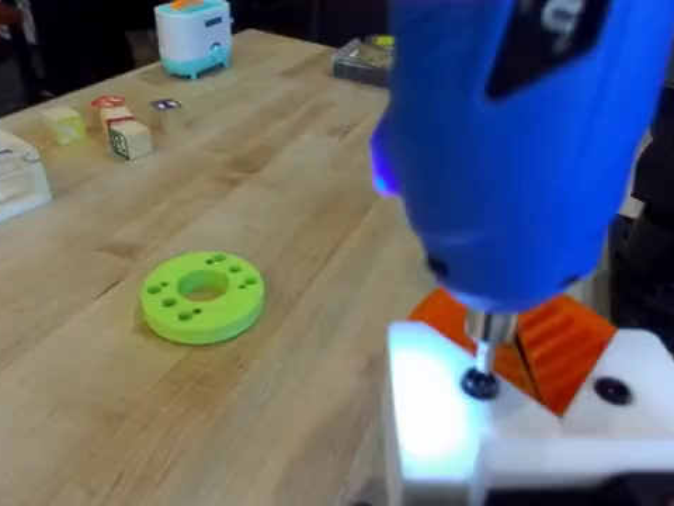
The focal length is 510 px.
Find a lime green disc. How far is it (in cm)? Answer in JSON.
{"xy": [205, 288], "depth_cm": 40.1}
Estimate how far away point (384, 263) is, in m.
0.464
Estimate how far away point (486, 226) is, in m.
0.078
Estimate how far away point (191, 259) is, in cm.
40.7
